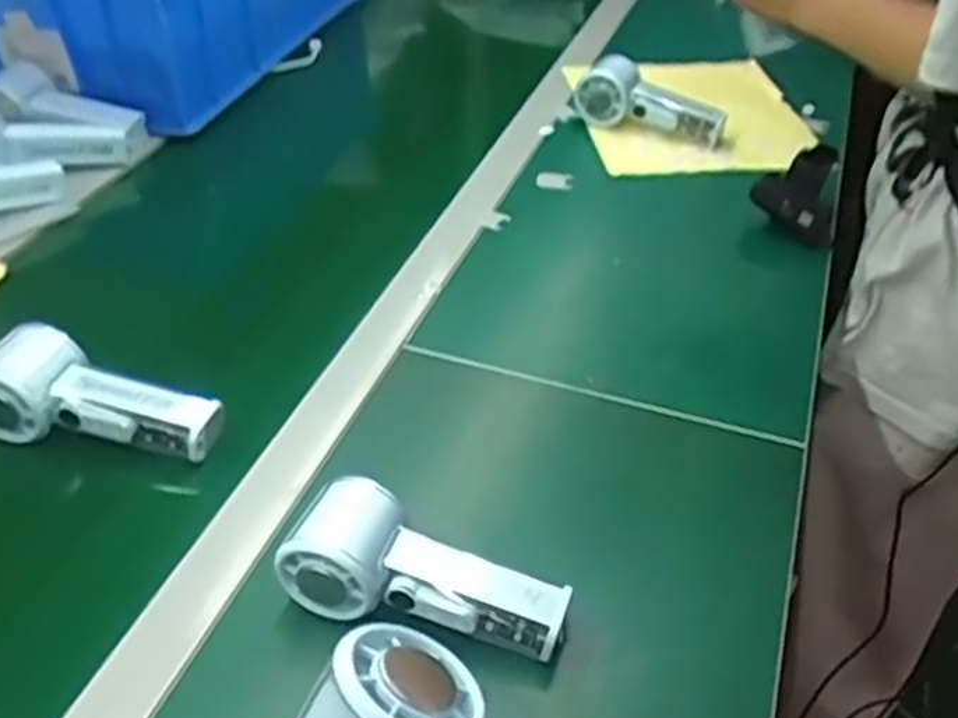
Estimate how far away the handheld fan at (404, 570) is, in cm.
50.8
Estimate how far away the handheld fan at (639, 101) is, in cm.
95.5
